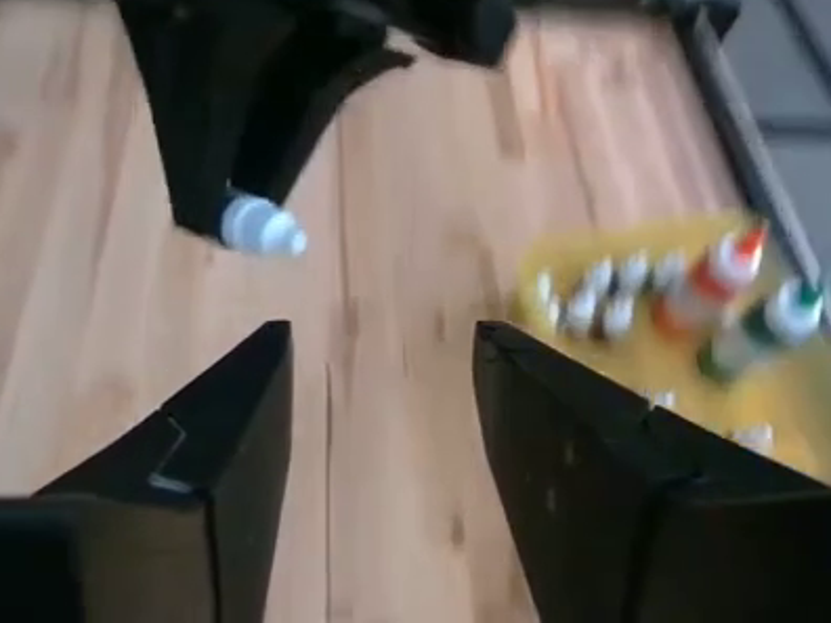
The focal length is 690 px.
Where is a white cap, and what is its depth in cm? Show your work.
Location: (259, 227)
Edge pixels: (222, 217), (305, 237)
Apparent size = sqrt((305 - 222)^2 + (237 - 217)^2) = 85 px
True size: about 2.6 cm
Distance from the camera = focal length * true size / apparent size = 690 * 2.6 / 85 = 21.1 cm
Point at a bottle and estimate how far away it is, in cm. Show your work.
Location: (781, 319)
Edge pixels: (747, 310), (779, 354)
Apparent size = sqrt((779 - 747)^2 + (354 - 310)^2) = 54 px
True size: about 3.3 cm
Distance from the camera = focal length * true size / apparent size = 690 * 3.3 / 54 = 42.2 cm
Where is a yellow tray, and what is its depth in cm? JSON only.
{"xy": [800, 395], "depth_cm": 49.1}
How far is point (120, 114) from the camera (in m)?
0.61
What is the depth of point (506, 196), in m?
0.58
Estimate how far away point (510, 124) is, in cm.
63.2
